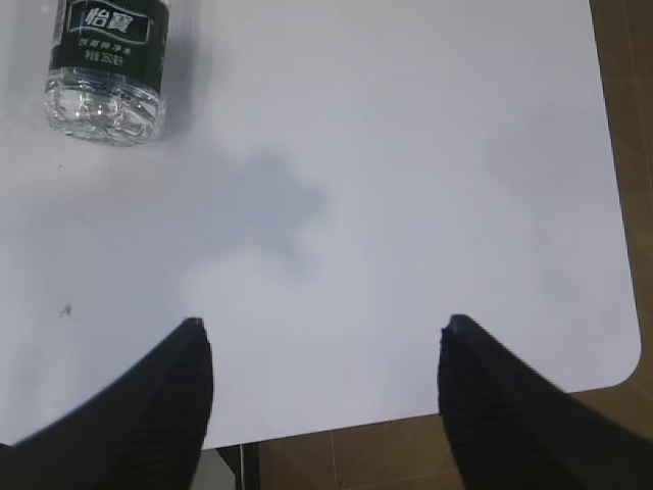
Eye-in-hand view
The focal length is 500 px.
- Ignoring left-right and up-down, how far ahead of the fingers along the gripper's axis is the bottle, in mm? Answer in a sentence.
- The approach-axis offset between the TCP and the bottle is 190 millimeters.
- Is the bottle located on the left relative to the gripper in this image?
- Yes
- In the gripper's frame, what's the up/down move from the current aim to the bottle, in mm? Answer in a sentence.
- To line the gripper up with the bottle in its own frame, it must move 28 millimeters up.
